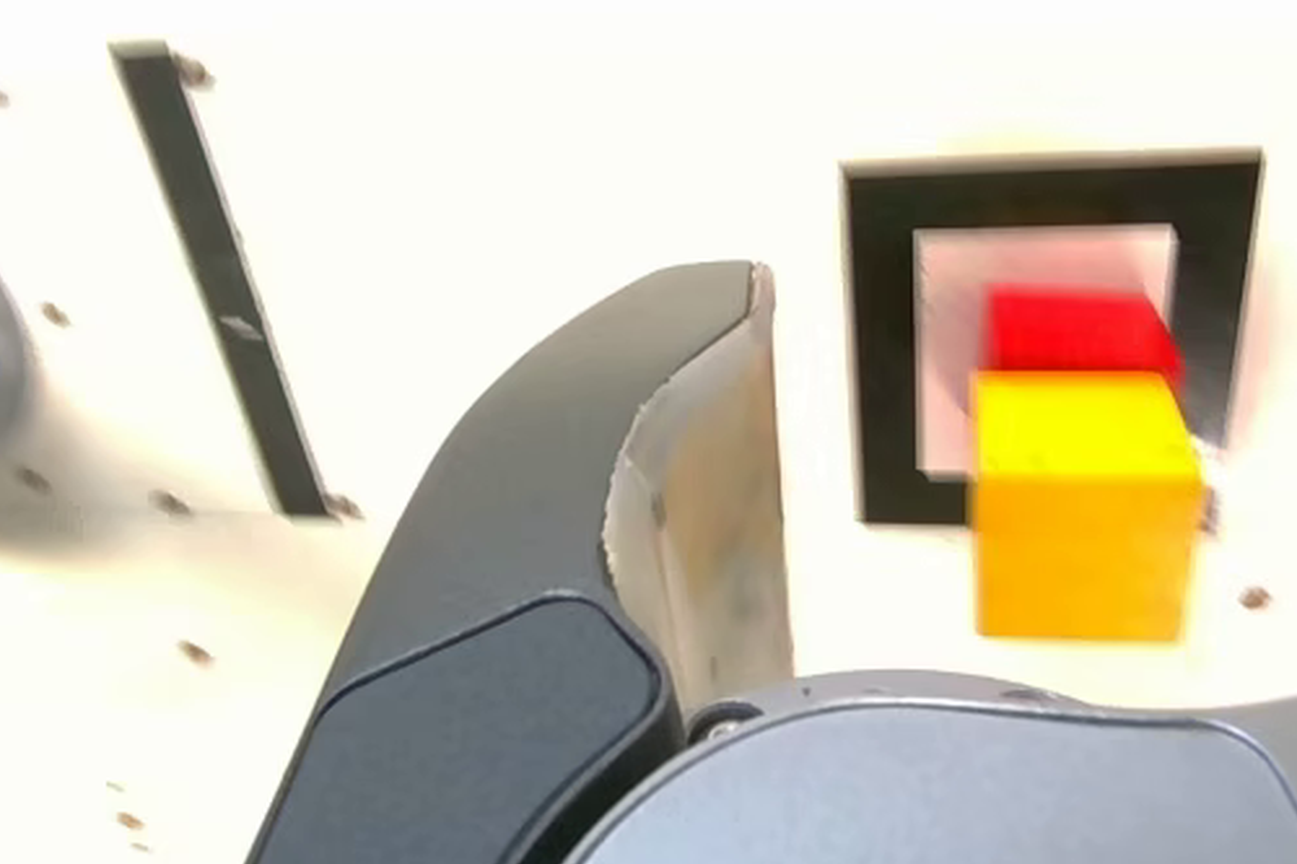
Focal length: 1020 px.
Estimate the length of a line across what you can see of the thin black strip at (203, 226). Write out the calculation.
Physical size ≈ 14.8 cm
Edges: (138, 44), (307, 515)
Apparent size = √((307 − 138)² + (515 − 44)²) = 500 px
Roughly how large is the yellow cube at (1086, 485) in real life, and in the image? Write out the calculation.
Physical size ≈ 5.5 cm
Edges: (1086, 374), (1086, 639)
Apparent size = 639 − 374 = 265 px
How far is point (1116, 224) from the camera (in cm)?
24.4
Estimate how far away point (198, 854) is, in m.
0.427
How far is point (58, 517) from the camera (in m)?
0.347
